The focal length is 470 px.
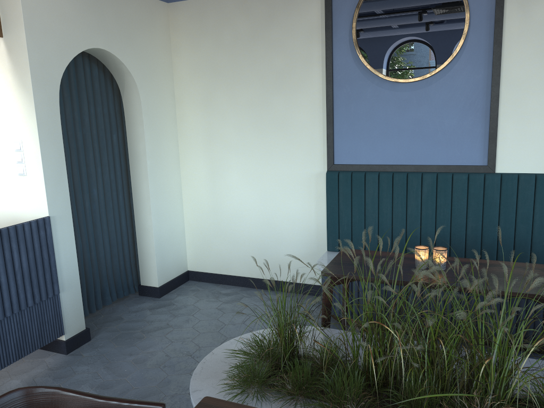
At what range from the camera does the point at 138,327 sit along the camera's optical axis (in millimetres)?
3787

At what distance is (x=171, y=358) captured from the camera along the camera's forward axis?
3.29 m

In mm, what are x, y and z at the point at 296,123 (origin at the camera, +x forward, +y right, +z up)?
(4072, 214, 696)

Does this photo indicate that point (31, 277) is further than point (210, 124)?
No

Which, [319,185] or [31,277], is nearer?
[31,277]

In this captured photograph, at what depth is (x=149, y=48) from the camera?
13.5ft

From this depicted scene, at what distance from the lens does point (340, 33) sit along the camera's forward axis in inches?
149

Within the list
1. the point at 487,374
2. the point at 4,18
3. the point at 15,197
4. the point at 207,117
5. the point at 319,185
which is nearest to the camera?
the point at 487,374

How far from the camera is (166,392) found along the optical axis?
2877 mm

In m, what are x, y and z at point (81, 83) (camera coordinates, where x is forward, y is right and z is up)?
(3.83, -1.55, 0.98)

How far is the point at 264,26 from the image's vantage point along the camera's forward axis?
4.02 metres

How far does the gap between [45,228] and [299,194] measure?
2.06 meters

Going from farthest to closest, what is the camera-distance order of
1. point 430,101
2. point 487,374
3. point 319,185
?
point 319,185 → point 430,101 → point 487,374

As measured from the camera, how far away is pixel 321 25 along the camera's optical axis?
151 inches

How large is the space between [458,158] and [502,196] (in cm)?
42

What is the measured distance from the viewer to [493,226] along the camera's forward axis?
353 cm

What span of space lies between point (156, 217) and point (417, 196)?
2293 millimetres

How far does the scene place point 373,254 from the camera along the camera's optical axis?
9.72ft

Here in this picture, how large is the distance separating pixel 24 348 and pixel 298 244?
2.29 metres

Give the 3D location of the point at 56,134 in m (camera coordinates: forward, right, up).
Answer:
(3.25, -1.49, 0.48)

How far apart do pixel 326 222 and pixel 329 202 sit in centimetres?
22

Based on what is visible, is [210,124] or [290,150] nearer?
[290,150]

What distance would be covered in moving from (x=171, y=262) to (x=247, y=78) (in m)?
1.88
